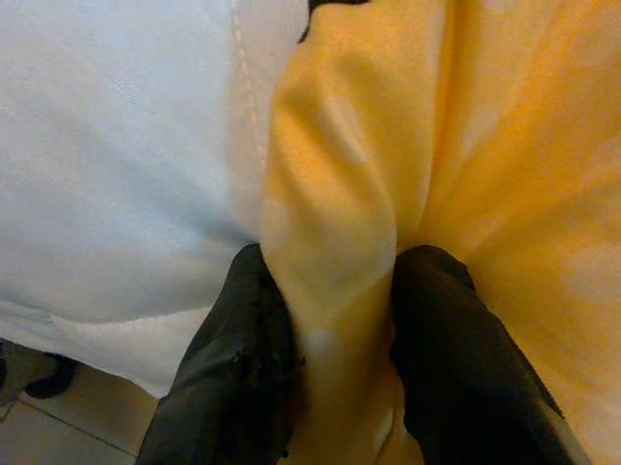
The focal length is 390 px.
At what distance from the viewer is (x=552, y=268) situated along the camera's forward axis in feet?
0.263

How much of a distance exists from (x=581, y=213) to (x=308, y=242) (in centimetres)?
5.5

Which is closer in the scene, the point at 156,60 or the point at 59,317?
the point at 156,60

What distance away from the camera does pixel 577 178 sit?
3.03 inches

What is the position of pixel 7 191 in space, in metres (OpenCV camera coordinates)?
(-0.067, -0.008, 0.086)

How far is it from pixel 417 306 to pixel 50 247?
0.085m

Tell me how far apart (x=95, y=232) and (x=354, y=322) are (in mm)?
63

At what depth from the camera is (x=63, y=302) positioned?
10.6 centimetres

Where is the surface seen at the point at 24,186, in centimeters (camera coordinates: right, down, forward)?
(-6.3, -0.9, 8.6)

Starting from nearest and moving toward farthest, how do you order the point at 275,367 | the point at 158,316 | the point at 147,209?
the point at 275,367, the point at 147,209, the point at 158,316

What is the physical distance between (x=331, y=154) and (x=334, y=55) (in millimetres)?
16

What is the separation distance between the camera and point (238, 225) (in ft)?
0.288

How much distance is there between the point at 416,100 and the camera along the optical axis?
0.067 meters

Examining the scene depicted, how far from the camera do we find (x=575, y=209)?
0.256 ft

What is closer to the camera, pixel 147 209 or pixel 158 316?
pixel 147 209

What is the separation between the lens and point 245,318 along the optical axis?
6.2cm

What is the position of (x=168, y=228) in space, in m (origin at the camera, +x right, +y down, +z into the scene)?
(-0.033, 0.000, 0.091)

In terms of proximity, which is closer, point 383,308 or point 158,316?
point 383,308

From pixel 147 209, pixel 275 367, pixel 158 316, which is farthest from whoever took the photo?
pixel 158 316

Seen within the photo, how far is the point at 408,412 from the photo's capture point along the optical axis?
0.238 feet

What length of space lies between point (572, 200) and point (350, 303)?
49 millimetres

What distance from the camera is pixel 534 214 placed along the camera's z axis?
0.267ft
